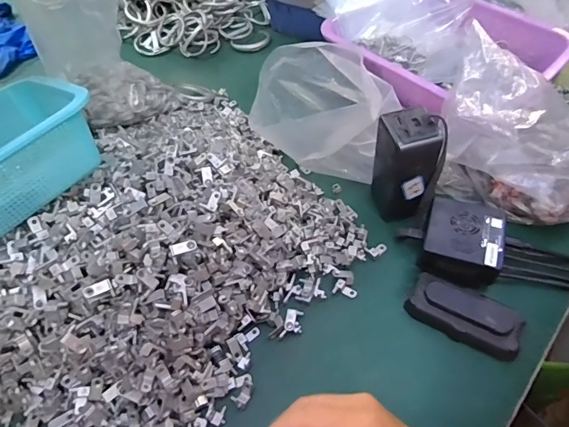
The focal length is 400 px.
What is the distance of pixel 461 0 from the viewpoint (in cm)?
56.1

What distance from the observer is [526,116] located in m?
0.398

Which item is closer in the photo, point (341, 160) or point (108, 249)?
point (108, 249)

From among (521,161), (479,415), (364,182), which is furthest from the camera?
(364,182)

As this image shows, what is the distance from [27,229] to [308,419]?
1.006ft

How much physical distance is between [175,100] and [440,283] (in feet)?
1.493

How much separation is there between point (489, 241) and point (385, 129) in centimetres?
15.2

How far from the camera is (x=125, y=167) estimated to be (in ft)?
1.432

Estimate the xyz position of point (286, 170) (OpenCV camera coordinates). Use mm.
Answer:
(4, -58, 529)

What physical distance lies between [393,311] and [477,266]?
3.71 inches

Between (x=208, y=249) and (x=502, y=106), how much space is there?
0.336 meters

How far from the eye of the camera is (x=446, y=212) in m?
0.420

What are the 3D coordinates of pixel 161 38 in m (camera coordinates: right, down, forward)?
(-0.217, -0.310, 0.711)

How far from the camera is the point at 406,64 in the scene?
0.546m

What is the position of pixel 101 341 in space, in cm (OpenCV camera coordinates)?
(-16.7, 11.7, 38.0)

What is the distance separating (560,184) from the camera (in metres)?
0.400

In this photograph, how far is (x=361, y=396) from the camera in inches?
11.13

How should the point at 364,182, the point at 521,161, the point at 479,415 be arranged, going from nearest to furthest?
the point at 479,415, the point at 521,161, the point at 364,182

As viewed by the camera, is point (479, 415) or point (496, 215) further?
point (496, 215)

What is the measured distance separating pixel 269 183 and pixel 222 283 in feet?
0.452

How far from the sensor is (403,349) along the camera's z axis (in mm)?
394

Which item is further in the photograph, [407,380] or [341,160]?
[341,160]

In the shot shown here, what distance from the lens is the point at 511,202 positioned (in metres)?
0.431
